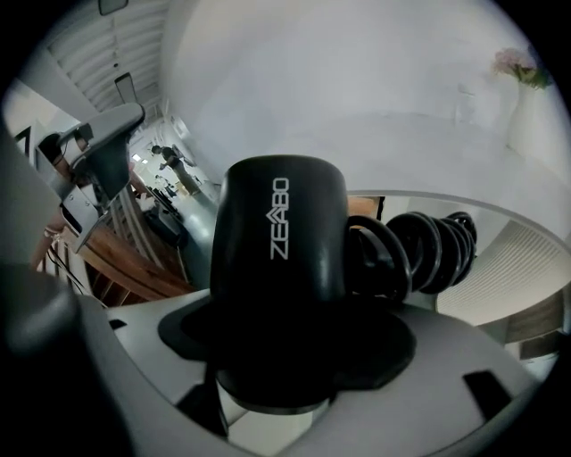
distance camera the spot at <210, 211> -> 228.4cm
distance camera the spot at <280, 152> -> 103.2cm
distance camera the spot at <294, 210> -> 9.3cm
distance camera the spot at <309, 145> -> 80.3cm
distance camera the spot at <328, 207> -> 9.6cm
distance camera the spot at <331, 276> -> 8.9cm
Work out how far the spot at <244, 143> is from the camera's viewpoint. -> 122.7cm
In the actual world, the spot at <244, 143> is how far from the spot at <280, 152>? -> 48.1cm
